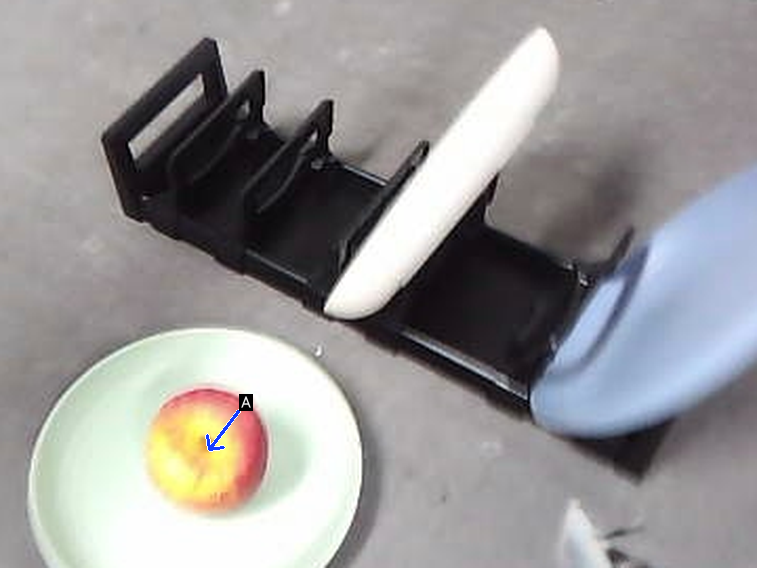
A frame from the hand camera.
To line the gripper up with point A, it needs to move 1.8cm to the left.
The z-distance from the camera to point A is 52.8cm.
